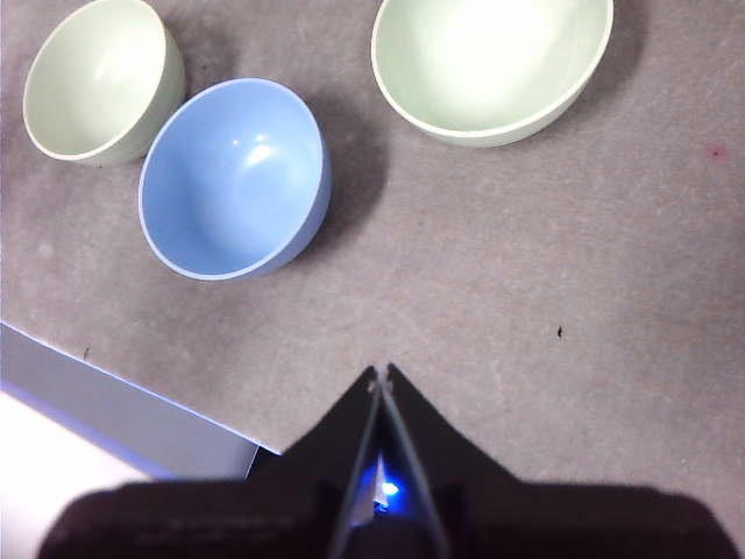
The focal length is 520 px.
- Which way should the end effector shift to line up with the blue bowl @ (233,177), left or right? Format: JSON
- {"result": "left"}
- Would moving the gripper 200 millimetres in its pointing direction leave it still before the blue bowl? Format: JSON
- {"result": true}
